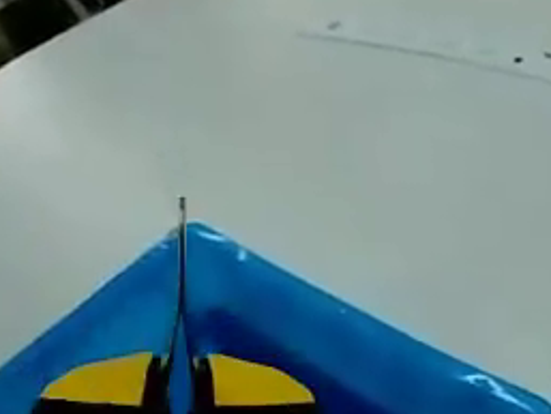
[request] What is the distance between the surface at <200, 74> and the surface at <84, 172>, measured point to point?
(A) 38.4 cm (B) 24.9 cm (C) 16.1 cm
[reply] (C) 16.1 cm
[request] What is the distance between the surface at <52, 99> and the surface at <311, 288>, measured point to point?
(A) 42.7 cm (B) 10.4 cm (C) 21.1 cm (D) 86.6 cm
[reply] (A) 42.7 cm
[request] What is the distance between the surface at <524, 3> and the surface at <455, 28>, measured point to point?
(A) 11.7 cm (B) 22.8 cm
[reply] (A) 11.7 cm
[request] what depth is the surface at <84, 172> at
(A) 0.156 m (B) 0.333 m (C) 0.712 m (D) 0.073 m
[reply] (B) 0.333 m
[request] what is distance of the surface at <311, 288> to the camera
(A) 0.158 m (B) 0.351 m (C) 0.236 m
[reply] (A) 0.158 m
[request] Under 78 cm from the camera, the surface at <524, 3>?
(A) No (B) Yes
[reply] (B) Yes
